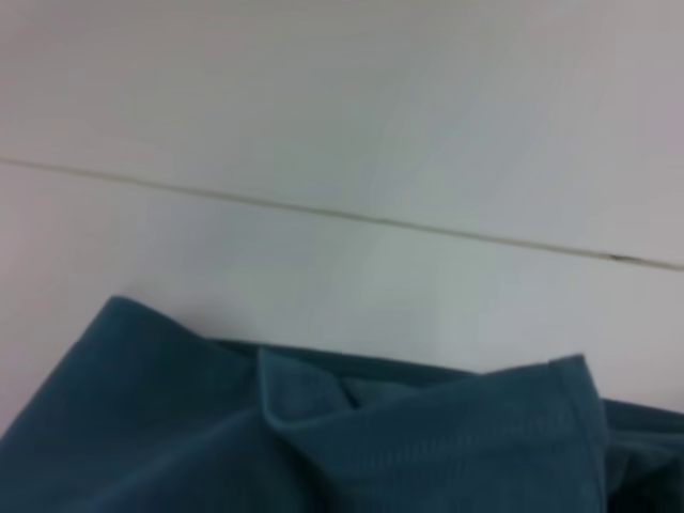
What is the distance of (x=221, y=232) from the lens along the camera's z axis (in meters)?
0.34

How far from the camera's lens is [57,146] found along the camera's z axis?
1.351ft

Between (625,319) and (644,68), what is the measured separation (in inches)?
7.03

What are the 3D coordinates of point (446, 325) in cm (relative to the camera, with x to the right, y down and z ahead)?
(4.2, 2.8, 27.9)

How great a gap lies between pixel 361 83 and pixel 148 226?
0.16 metres

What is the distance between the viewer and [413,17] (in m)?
0.45

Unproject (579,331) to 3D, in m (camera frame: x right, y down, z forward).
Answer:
(0.095, 0.030, 0.268)

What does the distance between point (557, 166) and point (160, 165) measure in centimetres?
22.3

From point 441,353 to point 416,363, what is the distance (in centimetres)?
1.2

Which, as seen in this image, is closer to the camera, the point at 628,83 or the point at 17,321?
the point at 17,321

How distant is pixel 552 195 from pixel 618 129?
0.06m

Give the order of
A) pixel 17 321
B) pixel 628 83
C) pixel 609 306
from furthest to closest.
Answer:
pixel 628 83 > pixel 17 321 > pixel 609 306

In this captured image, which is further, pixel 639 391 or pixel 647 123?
pixel 647 123

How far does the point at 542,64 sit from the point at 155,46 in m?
0.27

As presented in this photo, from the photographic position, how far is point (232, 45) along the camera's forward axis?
46.1cm

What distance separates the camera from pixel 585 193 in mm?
317

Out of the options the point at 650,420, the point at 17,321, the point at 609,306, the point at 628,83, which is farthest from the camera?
the point at 628,83

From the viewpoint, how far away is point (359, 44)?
437 millimetres

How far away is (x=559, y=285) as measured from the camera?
0.28 metres

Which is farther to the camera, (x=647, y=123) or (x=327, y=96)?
(x=327, y=96)

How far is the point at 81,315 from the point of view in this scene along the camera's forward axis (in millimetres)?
310

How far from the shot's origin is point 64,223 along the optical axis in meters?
0.36

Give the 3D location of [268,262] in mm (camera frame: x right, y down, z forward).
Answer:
(-39, 1, 318)
